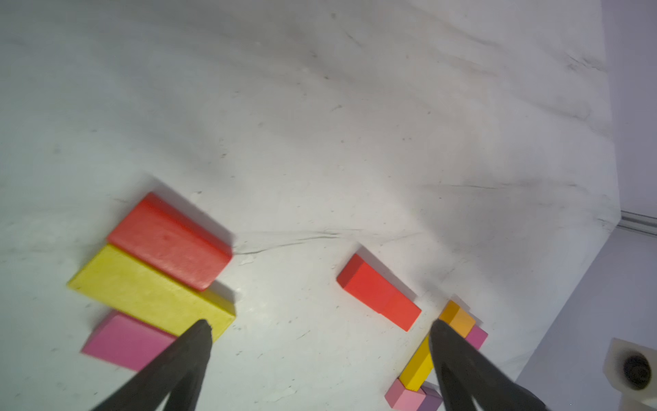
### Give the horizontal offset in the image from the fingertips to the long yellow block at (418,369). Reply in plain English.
Lining my fingers up with the long yellow block at (418,369) takes a sideways move of 12.2cm right.

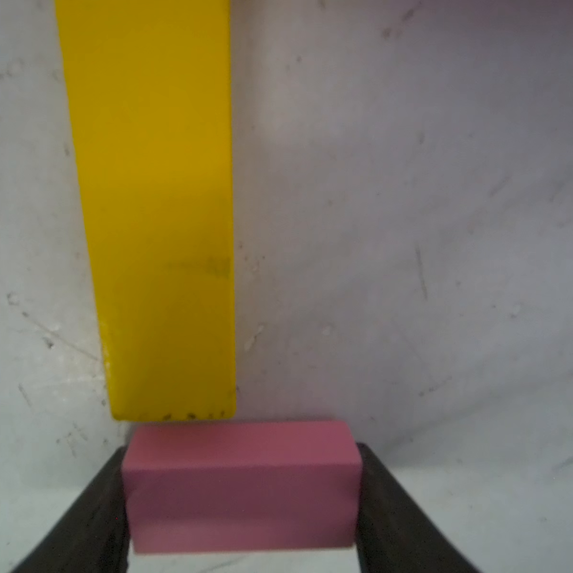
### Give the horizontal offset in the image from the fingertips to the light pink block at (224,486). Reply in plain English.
Lining my fingers up with the light pink block at (224,486) takes a sideways move of 0.4cm left.

